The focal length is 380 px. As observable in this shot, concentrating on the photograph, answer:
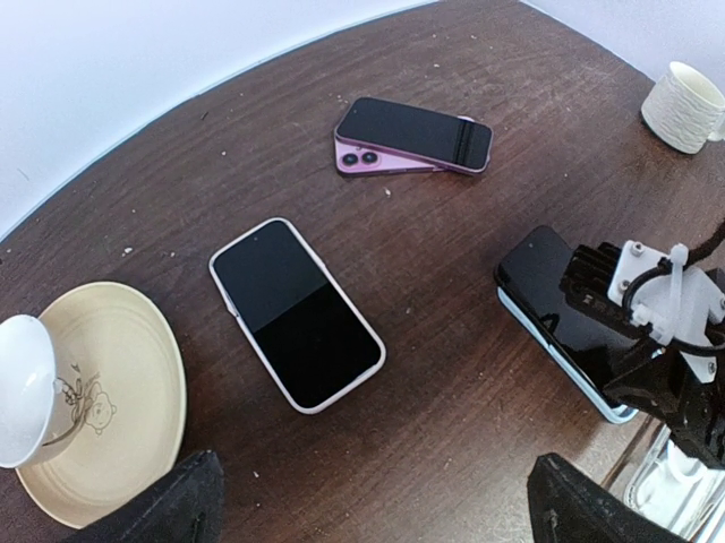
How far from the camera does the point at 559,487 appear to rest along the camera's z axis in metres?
0.07

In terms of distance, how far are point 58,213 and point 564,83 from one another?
658 mm

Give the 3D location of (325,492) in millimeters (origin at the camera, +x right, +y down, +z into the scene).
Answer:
(-31, 138, 225)

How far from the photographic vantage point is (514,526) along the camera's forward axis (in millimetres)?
210

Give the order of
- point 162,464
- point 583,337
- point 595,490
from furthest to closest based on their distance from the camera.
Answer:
point 583,337 > point 162,464 > point 595,490

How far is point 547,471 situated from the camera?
3.29 inches

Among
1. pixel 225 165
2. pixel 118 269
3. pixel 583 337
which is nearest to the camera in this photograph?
pixel 583 337

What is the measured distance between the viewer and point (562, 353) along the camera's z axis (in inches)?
9.81

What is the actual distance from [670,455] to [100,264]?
52.1cm

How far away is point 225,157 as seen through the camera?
14.08 inches

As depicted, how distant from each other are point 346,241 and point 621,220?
0.27m

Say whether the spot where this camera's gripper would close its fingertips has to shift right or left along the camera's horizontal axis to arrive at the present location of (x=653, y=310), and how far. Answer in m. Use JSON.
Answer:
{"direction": "right", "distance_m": 0.133}

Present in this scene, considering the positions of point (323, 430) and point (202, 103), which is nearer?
point (323, 430)

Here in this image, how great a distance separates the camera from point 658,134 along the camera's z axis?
0.37m

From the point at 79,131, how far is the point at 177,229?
0.23 meters

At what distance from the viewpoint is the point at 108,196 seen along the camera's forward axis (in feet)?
1.13

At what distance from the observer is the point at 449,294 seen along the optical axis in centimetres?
28.7

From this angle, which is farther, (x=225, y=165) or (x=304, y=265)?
(x=225, y=165)

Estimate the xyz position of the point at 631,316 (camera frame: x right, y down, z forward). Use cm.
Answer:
(12.3, 1.5, 15.2)

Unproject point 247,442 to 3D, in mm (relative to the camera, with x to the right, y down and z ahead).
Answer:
(-87, 111, 240)

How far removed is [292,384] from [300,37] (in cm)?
47.8

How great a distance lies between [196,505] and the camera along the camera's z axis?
0.08 metres

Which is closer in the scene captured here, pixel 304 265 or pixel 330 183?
pixel 304 265

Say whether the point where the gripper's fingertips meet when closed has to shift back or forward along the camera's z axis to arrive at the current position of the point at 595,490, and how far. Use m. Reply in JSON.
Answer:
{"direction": "back", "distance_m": 0.026}

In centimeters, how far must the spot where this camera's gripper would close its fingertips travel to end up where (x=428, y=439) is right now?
16.1

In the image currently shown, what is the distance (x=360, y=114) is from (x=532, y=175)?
18.1 centimetres

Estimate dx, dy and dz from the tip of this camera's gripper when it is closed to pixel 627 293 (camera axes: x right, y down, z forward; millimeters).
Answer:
(118, -48, 59)
